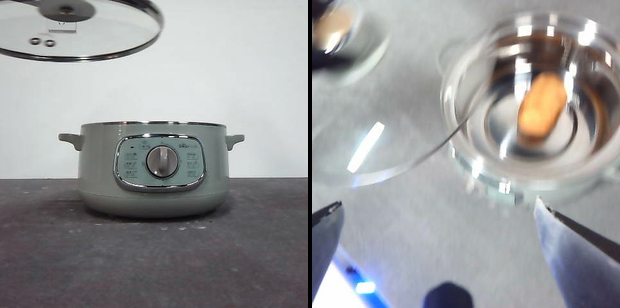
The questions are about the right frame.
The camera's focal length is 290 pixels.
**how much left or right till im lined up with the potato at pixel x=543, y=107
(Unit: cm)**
right: 13.1 cm

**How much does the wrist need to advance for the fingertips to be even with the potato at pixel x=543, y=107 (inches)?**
10.4 in

